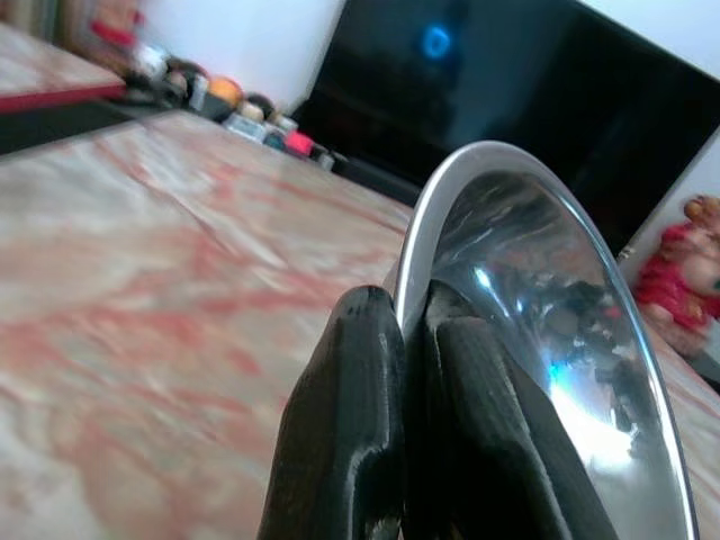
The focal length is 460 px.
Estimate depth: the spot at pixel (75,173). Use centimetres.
41.8 centimetres
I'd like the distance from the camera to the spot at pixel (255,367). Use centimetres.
30.0 centimetres
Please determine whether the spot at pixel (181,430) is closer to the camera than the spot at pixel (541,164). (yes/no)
No
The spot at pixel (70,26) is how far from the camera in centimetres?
109.1 centimetres
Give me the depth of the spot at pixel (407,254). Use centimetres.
9.3 centimetres
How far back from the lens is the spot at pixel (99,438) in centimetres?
21.6 centimetres
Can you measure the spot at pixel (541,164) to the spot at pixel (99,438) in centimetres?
23.1 centimetres
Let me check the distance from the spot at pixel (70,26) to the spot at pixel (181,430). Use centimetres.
125.0 centimetres
